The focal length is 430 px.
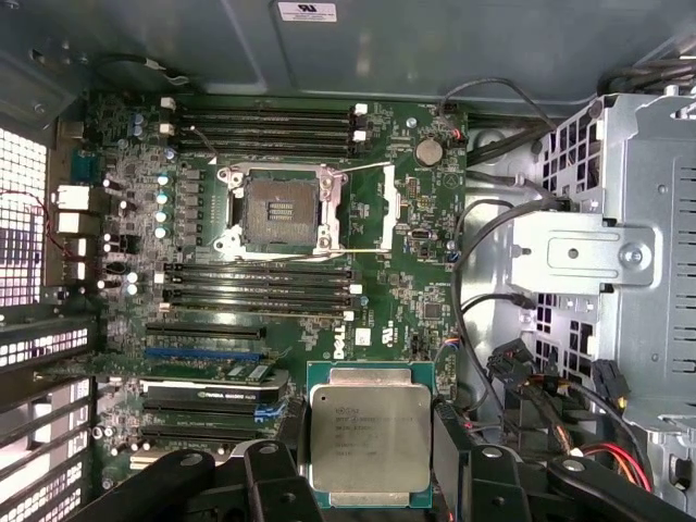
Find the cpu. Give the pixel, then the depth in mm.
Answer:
[370,440], 151 mm

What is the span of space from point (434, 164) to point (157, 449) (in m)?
0.31

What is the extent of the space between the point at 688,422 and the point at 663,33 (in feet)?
0.67

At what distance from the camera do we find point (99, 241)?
337 millimetres

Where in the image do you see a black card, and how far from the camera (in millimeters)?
[207,398], 271 millimeters

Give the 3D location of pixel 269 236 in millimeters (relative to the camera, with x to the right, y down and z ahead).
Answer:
(-60, -25, 337)

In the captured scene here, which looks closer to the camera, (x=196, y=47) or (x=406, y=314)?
(x=196, y=47)

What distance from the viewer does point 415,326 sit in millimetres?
337

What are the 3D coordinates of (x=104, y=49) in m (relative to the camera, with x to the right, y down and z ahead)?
(-0.160, -0.146, 0.282)

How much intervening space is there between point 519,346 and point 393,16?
0.22 meters

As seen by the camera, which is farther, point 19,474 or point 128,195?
point 128,195

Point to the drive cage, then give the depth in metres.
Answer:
[609, 238], 0.254 metres

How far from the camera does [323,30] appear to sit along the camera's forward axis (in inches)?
9.77

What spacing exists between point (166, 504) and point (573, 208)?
28.4 cm

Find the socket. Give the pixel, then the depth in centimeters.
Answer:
[282,207], 33.7 centimeters

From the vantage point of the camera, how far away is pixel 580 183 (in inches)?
11.24

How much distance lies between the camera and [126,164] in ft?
1.12

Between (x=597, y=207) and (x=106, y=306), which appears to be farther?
(x=106, y=306)

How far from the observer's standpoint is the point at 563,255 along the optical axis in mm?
255

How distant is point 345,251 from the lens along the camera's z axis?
1.094ft

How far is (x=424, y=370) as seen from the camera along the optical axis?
16.5cm

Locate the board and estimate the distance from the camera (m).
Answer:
(413, 295), 0.337 m
